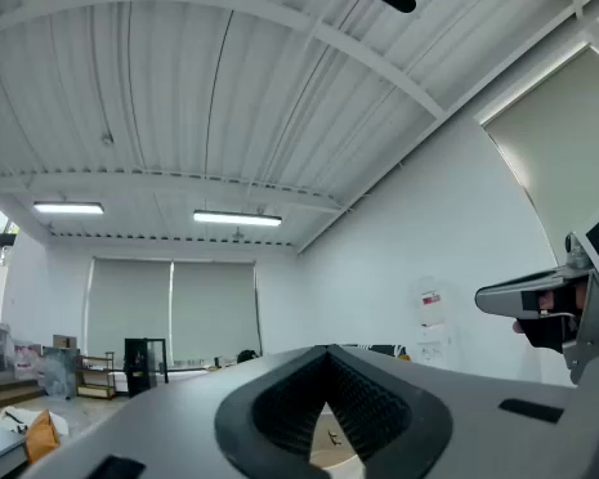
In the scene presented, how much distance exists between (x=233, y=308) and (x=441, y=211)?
3967 mm

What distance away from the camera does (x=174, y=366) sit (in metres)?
2.997

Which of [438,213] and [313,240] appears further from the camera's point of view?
[313,240]

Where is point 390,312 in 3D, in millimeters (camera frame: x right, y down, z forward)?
(1128, 910, 2174)

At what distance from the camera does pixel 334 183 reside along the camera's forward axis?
2.739 meters

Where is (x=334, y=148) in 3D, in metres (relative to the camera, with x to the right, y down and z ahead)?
(0.389, -1.065, 2.149)

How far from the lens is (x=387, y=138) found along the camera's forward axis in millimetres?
2003

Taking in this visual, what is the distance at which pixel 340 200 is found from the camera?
302.4cm

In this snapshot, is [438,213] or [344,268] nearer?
[438,213]

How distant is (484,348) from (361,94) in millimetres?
2576

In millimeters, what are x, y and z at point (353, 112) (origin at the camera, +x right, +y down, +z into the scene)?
(511, -1274, 1716)

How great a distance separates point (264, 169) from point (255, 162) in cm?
15.2

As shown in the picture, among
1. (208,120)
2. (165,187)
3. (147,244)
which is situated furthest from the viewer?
(147,244)

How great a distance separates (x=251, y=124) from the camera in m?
1.774

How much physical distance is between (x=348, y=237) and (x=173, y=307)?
3567 millimetres

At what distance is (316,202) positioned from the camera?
9.560 feet

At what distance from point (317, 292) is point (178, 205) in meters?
2.921

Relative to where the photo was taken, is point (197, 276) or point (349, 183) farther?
point (197, 276)

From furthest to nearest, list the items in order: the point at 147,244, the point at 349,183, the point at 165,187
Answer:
1. the point at 147,244
2. the point at 349,183
3. the point at 165,187

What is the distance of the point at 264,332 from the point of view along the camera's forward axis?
3.760 metres

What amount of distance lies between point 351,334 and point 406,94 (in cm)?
321.4

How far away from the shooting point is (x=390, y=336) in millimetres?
2120

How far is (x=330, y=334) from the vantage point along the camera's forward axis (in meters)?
3.318
